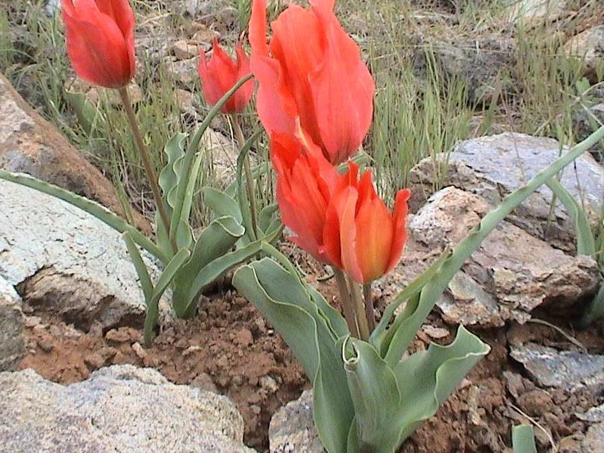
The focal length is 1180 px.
What distance separates the tulip petal seen at (341, 96) from the green leaf seen at (69, 199)? (Unit: cm) Answer in JSON.
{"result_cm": 21.5}
What distance is the tulip petal seen at (341, 96) from the camera at? (Unit: cm) Answer in JSON.
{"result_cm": 53.4}
Tell me how far into the scene the closed tulip bud seen at (311, 74) sits, measured from the camera. (Unit: cm) Answer in JSON.
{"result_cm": 52.9}
